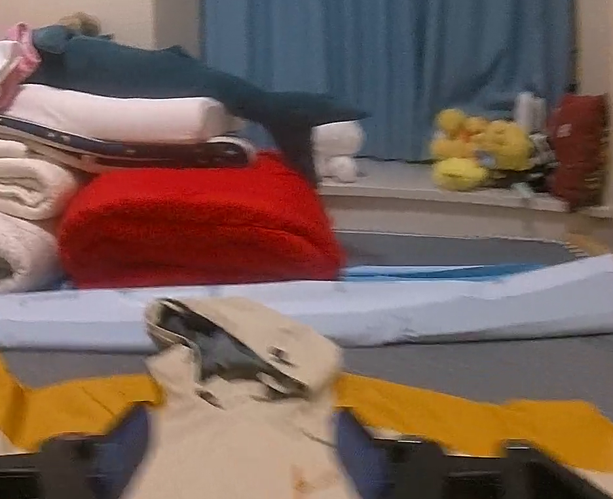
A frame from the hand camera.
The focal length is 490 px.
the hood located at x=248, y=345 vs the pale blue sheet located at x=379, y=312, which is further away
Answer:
the pale blue sheet
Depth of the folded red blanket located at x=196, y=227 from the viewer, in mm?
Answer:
902 mm
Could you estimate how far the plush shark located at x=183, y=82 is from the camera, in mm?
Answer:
1046 mm
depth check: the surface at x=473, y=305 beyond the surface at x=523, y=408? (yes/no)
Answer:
yes
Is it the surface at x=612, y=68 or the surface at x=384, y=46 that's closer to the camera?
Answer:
the surface at x=612, y=68
